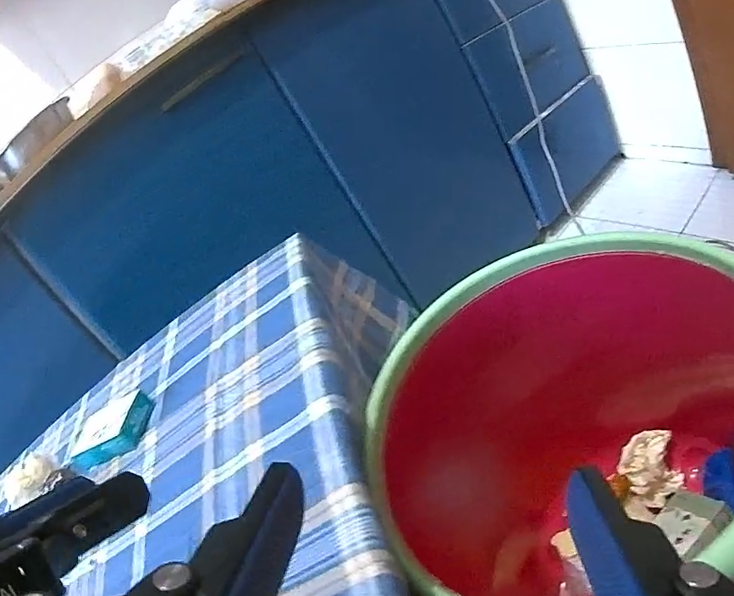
In this photo, of the crumpled paper wad near (x=648, y=457) and the small pale carton near (x=696, y=515), the more distant one is the crumpled paper wad.
The spot at (x=534, y=143) sits 110 centimetres from the camera.
The spot at (x=555, y=368) sits 36 centimetres from the camera.
The spot at (x=239, y=293) lies at roughly 47 centimetres from the camera.
Relative to the camera, the spot at (x=256, y=31) sits at a depth of 74 centimetres.
The spot at (x=443, y=431) appears at a camera distance of 34 centimetres.
From the camera's viewpoint, the closer of the spot at (x=573, y=100) and the spot at (x=381, y=488) is the spot at (x=381, y=488).
